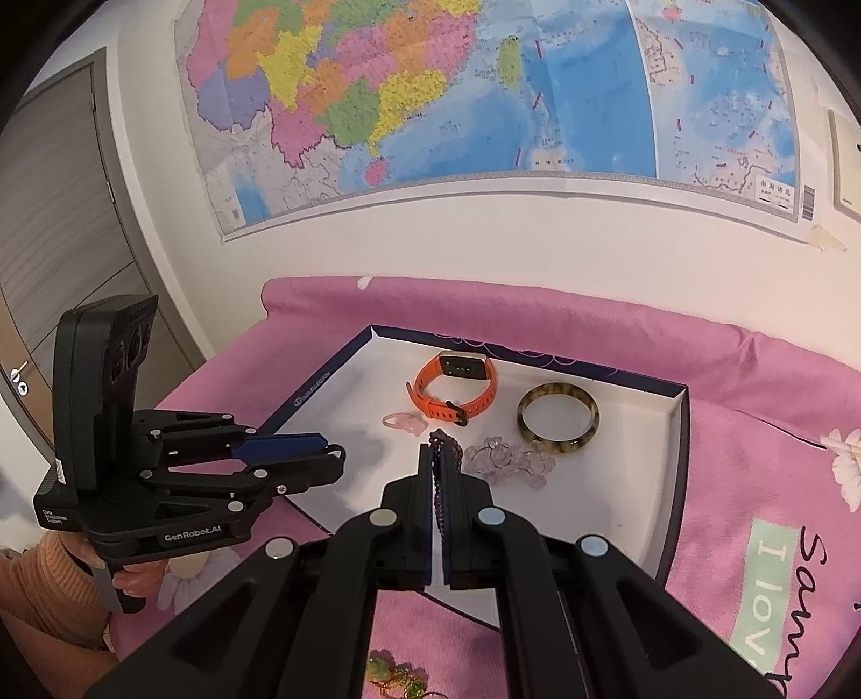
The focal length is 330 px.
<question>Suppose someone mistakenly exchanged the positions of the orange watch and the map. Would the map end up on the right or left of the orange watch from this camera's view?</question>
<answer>right</answer>
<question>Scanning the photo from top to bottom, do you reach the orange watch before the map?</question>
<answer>no</answer>
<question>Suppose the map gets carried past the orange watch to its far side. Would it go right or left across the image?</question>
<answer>right</answer>
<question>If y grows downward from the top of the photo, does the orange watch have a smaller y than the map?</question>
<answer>no</answer>
